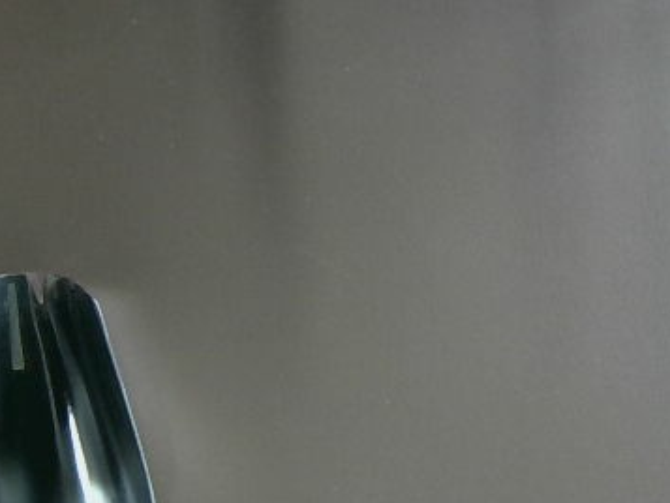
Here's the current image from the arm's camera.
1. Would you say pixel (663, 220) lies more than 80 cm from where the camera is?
Nope
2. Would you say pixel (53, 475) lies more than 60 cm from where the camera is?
Nope
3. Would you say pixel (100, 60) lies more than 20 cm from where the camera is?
Yep
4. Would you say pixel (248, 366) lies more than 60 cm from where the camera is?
Nope
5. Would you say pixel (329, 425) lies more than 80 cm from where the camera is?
Nope
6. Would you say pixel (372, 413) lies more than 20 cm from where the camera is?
Yep
